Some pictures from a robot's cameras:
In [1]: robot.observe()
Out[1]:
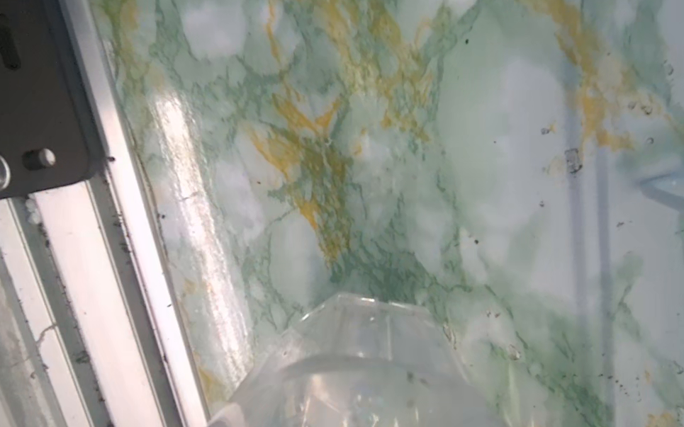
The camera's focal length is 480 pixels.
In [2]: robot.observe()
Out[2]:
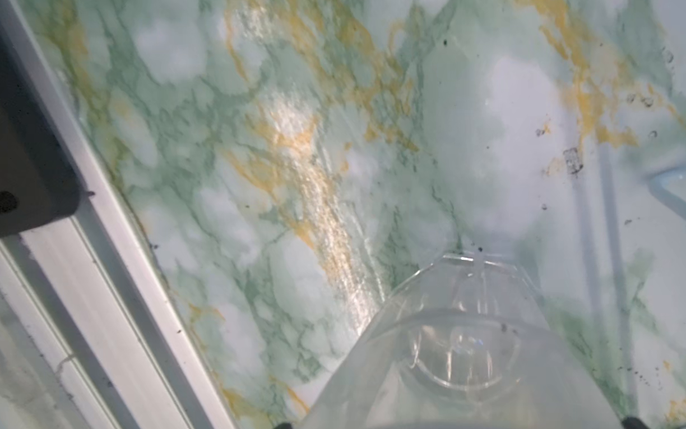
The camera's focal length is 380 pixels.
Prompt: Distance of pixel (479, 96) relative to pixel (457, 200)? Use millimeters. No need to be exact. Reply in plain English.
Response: roughly 34 millimetres

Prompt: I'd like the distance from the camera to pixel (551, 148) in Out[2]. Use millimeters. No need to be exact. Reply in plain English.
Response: I'd say 116 millimetres.

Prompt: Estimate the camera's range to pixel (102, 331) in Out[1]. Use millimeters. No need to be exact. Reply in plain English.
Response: The camera is 187 millimetres from pixel (102, 331) in Out[1].

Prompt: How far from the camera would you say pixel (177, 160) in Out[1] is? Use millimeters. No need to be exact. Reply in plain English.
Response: I'd estimate 175 millimetres.

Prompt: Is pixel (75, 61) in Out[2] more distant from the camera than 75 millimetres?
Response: Yes

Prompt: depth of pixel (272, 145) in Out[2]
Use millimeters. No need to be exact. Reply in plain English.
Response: Around 141 millimetres.

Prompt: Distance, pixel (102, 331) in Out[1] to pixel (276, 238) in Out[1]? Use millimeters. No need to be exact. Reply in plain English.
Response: It's about 80 millimetres.

